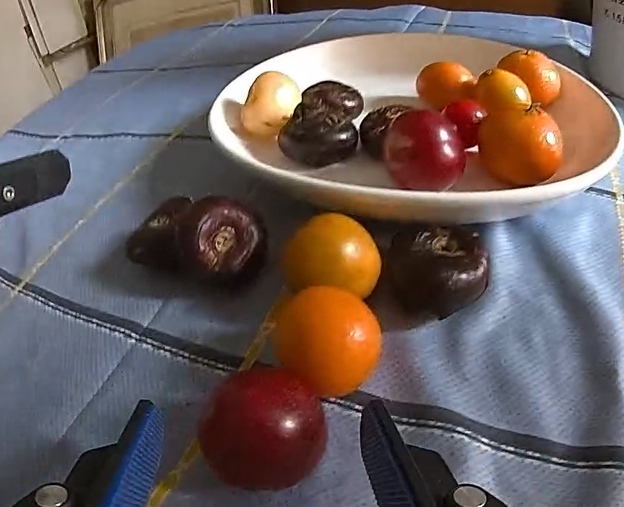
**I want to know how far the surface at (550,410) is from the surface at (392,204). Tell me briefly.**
9.7cm

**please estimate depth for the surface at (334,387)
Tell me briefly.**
13.9cm, roughly.

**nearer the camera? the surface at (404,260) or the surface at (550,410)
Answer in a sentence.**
It looks like the surface at (550,410) is nearer.

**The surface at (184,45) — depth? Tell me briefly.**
Roughly 56.5cm.

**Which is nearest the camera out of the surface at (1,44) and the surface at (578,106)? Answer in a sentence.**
It's the surface at (578,106).

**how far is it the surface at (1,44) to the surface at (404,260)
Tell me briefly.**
Around 144.3cm, point to point.

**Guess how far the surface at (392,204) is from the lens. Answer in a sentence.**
The depth is 17.3cm.

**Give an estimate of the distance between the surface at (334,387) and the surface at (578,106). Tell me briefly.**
About 25.3cm.

